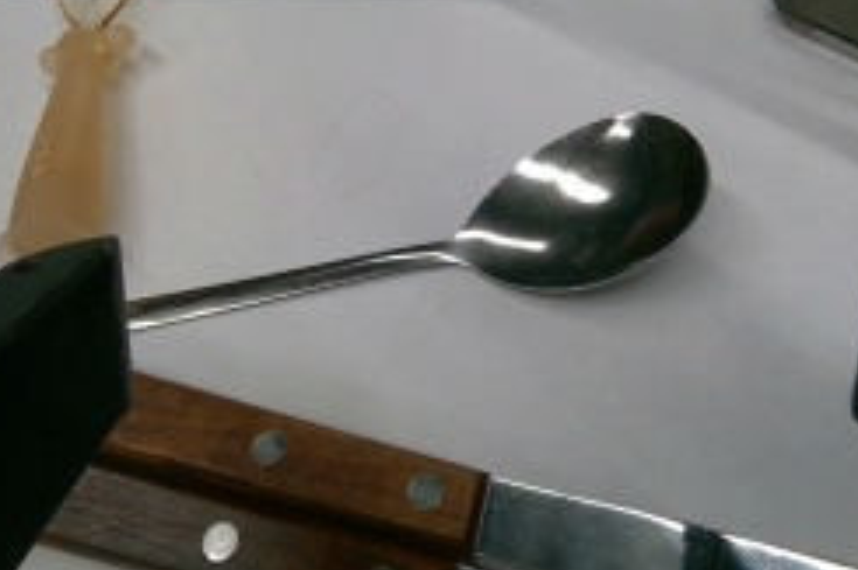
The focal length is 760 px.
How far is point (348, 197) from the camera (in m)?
0.174
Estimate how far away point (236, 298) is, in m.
0.159
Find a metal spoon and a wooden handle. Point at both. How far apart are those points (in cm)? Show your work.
Metal spoon: at (597, 201), depth ≈ 14.4 cm
Wooden handle: at (187, 435), depth ≈ 12.9 cm
Offset across the image ≈ 8.3 cm
Depth offset = 14.4 − 12.9 = 1.5 cm
Straight-line distance = √(offset across the image² + depth offset²) = √(8.3² + 1.5²) = 8.4 cm
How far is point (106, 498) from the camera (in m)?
0.124
